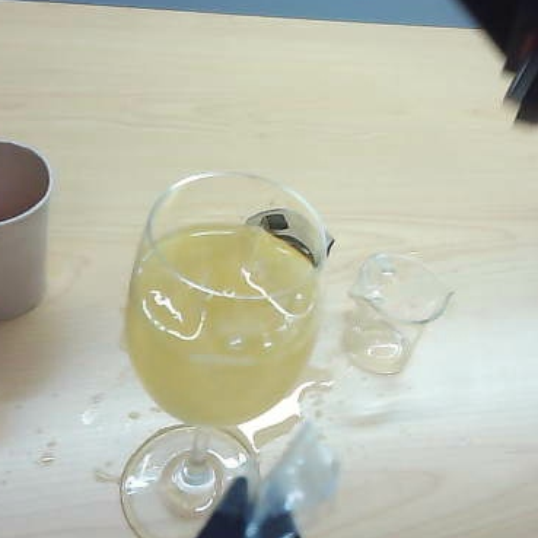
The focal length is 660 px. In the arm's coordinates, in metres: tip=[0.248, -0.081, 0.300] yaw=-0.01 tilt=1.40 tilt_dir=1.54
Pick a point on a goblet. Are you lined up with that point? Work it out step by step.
Goblet: at (222, 309)
Where the gripper would land if lowered straight down: below the picture
Error right in the picture ≈ -0.014 m
Error up in the picture ≈ 0.121 m
Picture right, in the arm's axes = (cos(yaw), sin(yaw)) = (cos(-0.01), sin(-0.01)) = (1.000, -0.010)
Picture up, in the arm's axes = (-sin(yaw), cos(yaw)) = (0.010, 1.000)
Move = error right · picture right + error up · picture up = -0.014 · (1.000, -0.010) + 0.121 · (0.010, 1.000) = (-0.013, 0.121) m
New position = tip + move = (0.248, -0.081) + (-0.013, 0.121) = (0.235, 0.040) m
Distance to move = √((-0.013)² + 0.121²) = 0.122 m
Lined up (within 0.02 m)? 0.122 ≥ 0.02, so no
